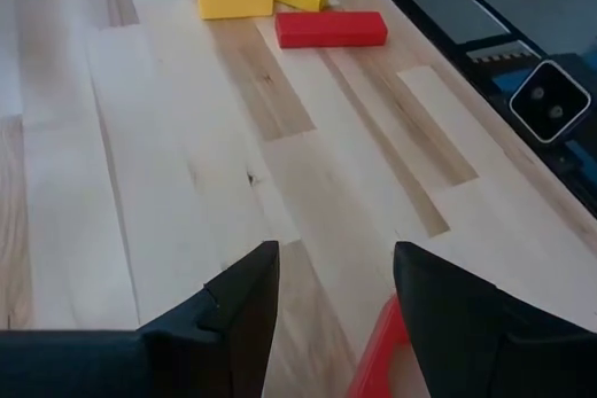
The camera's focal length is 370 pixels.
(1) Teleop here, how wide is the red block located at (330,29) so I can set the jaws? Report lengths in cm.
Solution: 3.0
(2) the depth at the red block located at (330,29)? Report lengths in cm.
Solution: 29.9
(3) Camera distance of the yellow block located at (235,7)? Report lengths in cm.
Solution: 30.9
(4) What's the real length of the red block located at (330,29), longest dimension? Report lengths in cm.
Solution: 9.1
